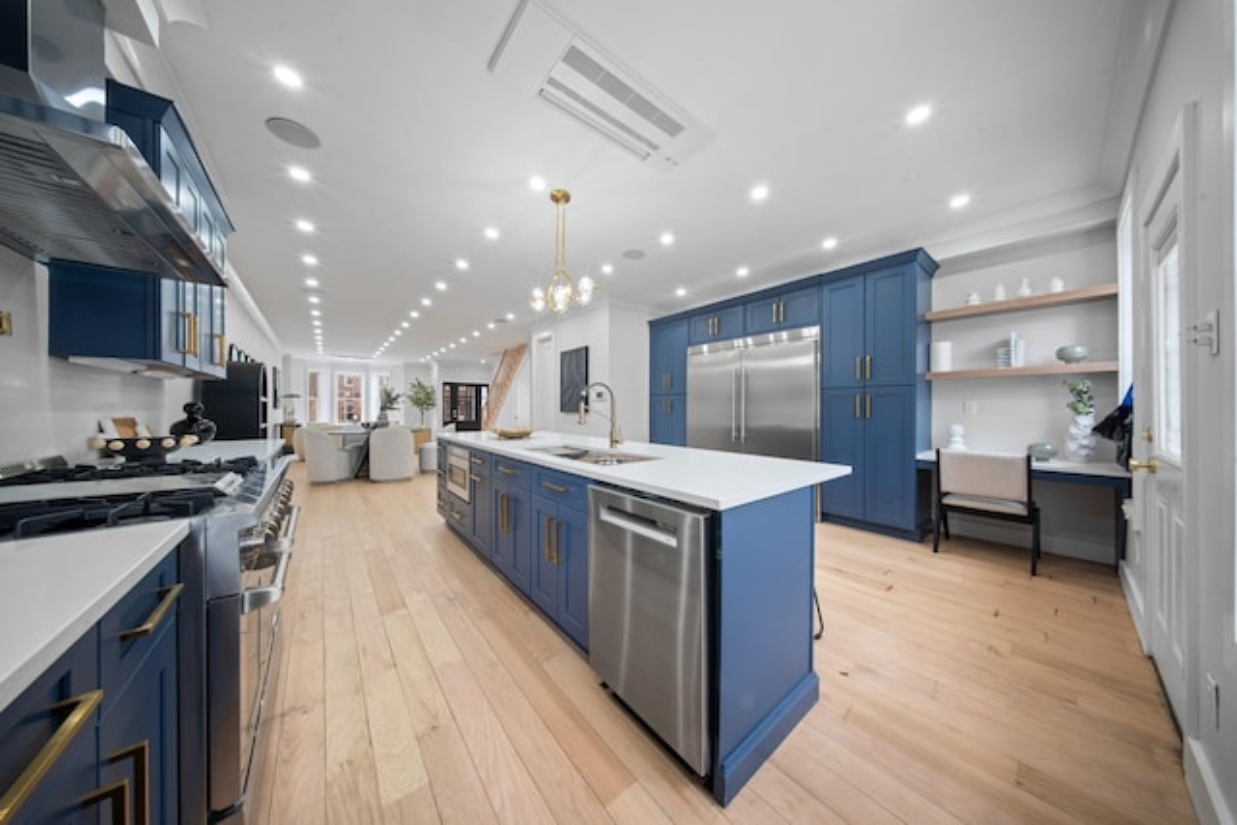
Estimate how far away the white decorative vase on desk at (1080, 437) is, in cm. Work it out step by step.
Endpoints: (1080, 414), (1080, 462)
True size ≈ 35.2 cm
Size in the image = 462 - 414 = 48 px
Focal length ≈ 410 px
Depth = focal length · true size / size in the image = 410 · 35.2 / 48 = 300.7 cm
